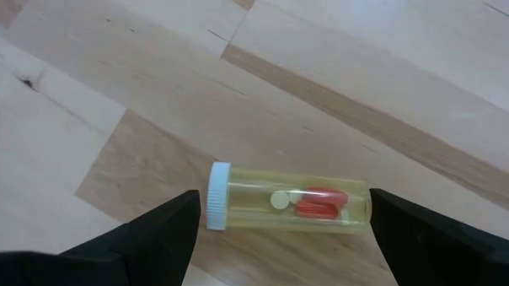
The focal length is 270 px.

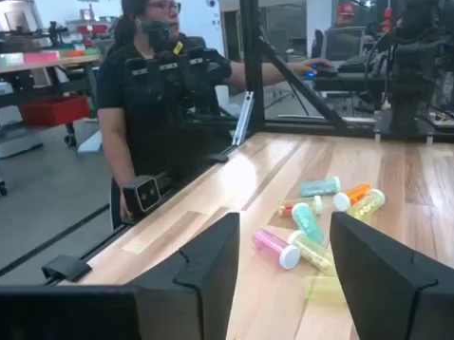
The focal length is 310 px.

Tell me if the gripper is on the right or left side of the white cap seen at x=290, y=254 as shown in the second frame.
left
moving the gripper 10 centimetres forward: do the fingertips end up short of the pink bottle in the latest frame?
yes
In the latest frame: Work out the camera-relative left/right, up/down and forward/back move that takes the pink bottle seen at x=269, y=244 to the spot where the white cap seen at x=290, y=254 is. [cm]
right: 2.2 / down: 0.4 / back: 2.7
